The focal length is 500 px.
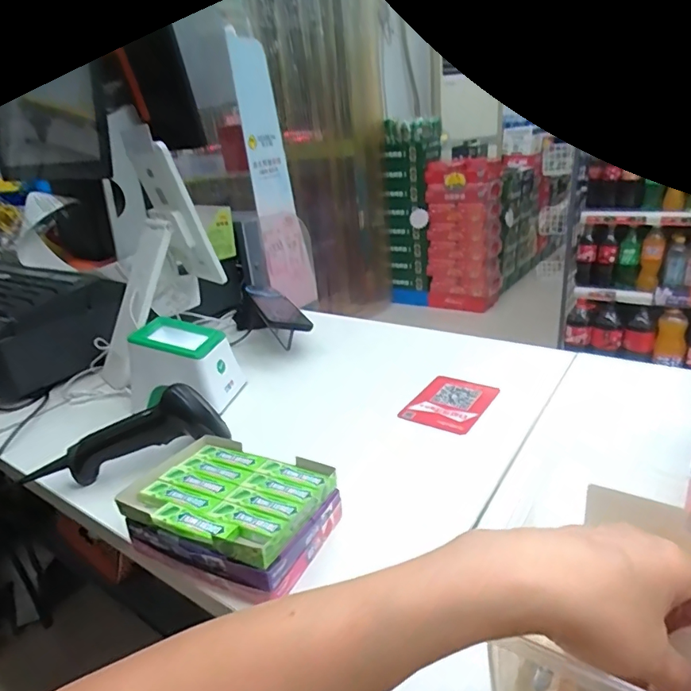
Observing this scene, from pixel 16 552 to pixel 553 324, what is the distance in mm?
2239

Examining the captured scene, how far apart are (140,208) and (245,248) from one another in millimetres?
233

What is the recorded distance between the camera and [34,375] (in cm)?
88.7

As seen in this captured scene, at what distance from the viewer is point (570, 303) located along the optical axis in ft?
7.614

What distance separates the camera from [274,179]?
1137 millimetres

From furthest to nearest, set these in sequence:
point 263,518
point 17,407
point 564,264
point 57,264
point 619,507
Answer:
point 564,264
point 57,264
point 17,407
point 263,518
point 619,507

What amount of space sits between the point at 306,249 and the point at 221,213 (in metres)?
0.247

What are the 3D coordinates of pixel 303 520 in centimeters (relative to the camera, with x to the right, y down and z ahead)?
(-3.5, 14.7, 42.0)

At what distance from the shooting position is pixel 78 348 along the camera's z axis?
89.3cm

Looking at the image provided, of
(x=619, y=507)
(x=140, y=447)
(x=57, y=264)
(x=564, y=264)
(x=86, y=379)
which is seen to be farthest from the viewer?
(x=564, y=264)

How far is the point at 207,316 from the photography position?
41.94 inches

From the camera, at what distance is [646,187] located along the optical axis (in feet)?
6.613

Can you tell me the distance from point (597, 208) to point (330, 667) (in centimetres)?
237.9

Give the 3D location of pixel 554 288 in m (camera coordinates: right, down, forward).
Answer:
(0.983, -0.267, 2.358)

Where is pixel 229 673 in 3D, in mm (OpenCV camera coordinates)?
(-48, 137, 210)

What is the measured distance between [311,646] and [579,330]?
2358 millimetres

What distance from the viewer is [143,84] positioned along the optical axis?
1.018m

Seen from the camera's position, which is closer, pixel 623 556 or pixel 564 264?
pixel 623 556

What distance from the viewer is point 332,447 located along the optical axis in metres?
0.915

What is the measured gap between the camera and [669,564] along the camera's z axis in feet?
0.751

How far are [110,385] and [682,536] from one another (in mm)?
760

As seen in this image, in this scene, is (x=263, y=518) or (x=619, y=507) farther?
(x=263, y=518)
